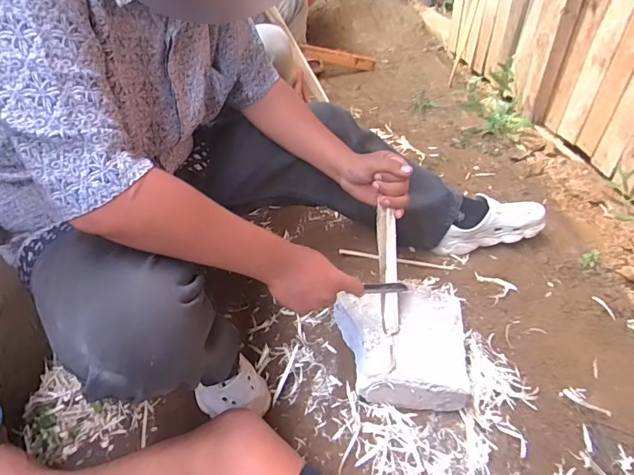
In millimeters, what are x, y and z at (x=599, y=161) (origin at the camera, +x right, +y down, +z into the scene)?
(888, -243, 1448)

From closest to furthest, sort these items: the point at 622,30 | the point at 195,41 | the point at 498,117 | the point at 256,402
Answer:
the point at 195,41 → the point at 256,402 → the point at 622,30 → the point at 498,117

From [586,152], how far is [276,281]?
4.486 feet

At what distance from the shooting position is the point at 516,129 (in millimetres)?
1619

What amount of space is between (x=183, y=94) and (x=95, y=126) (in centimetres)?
23.2

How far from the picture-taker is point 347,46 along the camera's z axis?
8.712 feet

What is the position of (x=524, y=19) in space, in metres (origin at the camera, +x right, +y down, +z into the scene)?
(0.778, -0.828, 1.707)

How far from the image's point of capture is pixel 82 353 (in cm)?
39.9

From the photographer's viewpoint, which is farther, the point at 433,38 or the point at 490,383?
the point at 433,38

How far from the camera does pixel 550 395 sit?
770 mm

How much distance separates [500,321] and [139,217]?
0.74m

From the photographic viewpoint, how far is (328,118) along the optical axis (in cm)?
83.1

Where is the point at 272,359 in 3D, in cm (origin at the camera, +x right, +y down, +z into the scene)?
(-8.8, 23.8, 82.9)

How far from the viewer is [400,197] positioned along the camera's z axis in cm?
67.6

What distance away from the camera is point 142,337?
1.324 ft

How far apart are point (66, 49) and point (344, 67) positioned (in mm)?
1993

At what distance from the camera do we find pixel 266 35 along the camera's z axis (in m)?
0.91

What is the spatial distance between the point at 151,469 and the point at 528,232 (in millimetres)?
938

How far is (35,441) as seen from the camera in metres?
0.75

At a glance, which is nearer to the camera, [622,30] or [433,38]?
[622,30]

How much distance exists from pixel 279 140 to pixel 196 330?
1.425 feet

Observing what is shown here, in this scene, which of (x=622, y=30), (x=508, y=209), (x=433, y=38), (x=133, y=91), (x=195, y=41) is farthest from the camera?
(x=433, y=38)

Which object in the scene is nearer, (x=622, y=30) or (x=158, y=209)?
(x=158, y=209)
